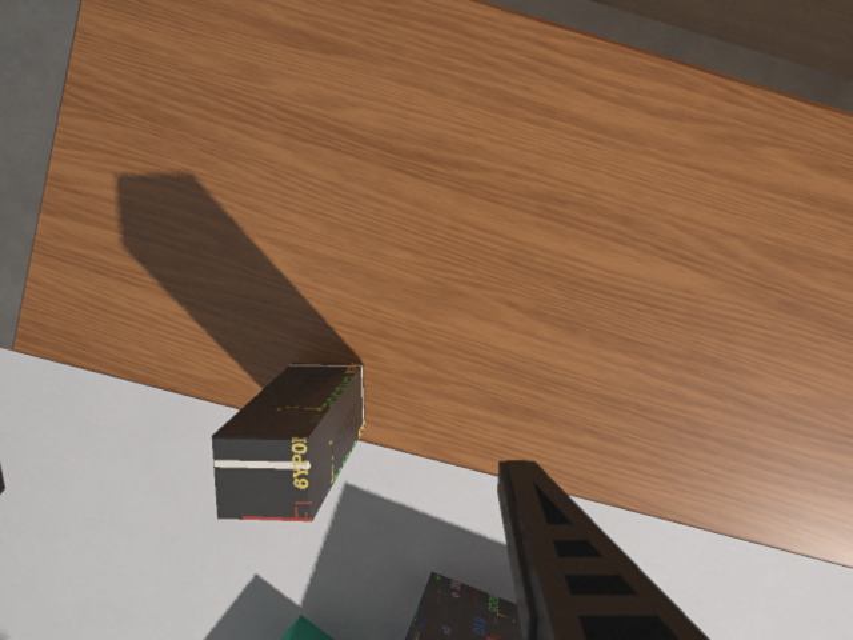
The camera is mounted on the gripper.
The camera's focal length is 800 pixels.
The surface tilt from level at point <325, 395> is 90°.
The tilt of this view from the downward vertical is 13°.
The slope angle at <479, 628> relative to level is 90°.
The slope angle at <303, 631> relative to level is 89°.
